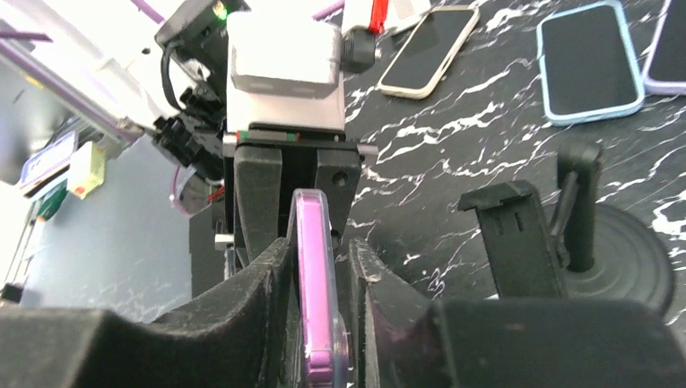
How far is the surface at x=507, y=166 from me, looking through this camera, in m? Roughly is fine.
0.37m.
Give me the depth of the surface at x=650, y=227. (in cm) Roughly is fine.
29cm.
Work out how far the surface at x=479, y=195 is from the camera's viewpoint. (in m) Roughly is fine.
0.16m.
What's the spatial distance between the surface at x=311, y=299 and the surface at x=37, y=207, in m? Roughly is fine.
0.93m.
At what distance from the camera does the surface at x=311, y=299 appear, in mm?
109mm.
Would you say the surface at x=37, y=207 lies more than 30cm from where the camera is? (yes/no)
Yes.
